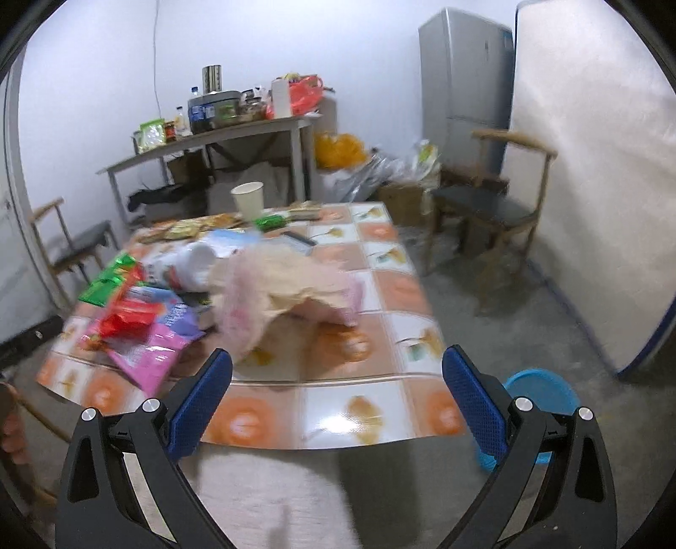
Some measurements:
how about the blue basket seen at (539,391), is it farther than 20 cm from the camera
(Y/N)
Y
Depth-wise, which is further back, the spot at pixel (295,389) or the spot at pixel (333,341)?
The spot at pixel (333,341)
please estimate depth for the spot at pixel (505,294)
About 103.9 cm
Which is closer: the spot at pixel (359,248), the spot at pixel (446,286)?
The spot at pixel (359,248)
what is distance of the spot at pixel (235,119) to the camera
About 82.8 cm
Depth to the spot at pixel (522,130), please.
About 112.3 cm
